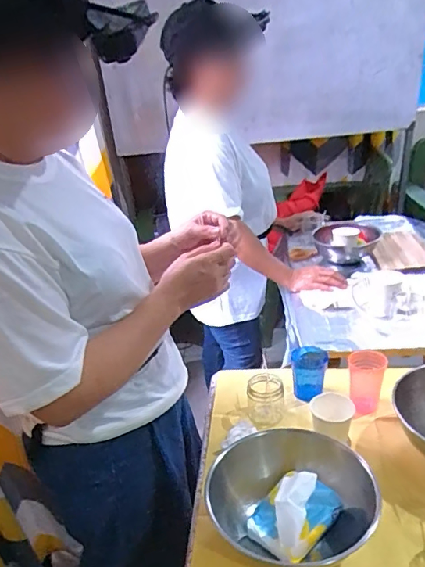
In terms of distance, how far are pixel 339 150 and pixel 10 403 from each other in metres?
1.901

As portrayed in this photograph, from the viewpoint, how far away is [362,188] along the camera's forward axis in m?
2.311

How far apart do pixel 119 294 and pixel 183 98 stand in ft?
2.873

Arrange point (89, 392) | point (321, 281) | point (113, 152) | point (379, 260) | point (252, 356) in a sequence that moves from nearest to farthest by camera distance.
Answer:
point (89, 392)
point (321, 281)
point (379, 260)
point (252, 356)
point (113, 152)

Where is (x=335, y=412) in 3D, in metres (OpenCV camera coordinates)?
(0.207, 0.221, 0.796)

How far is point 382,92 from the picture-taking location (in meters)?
1.931

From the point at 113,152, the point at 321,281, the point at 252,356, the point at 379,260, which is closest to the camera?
the point at 321,281

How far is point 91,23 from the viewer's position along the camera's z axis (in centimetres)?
58.1

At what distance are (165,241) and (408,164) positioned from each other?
1662 mm

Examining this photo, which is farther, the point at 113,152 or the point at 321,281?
the point at 113,152

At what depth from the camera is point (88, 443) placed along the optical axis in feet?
2.347

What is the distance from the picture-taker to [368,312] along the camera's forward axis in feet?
3.711

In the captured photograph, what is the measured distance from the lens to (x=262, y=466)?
73.6cm

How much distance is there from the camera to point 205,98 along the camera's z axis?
4.608 ft

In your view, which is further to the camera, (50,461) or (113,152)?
(113,152)

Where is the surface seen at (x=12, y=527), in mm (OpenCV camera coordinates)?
(-397, 485, 882)

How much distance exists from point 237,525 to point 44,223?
0.505 meters

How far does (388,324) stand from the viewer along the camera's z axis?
1105 millimetres

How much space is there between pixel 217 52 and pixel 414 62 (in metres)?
0.906

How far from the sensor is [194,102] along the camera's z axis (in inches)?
55.60

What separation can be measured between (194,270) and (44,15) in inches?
13.61

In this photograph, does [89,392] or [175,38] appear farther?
[175,38]

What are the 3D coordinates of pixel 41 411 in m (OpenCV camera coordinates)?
(-0.224, 0.170, 0.605)
